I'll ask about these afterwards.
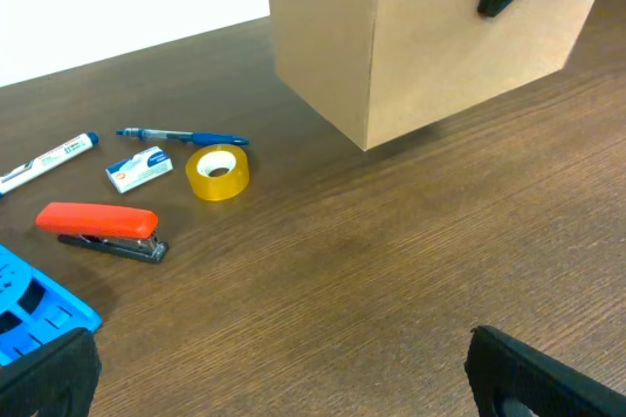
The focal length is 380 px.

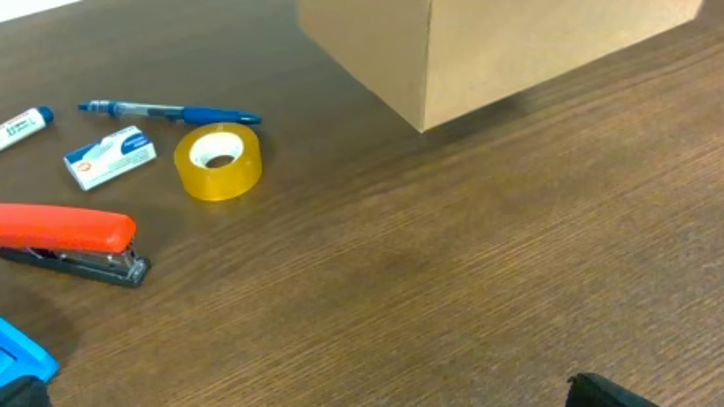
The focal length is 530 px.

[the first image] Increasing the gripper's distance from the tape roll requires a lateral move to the right.
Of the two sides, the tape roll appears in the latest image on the left.
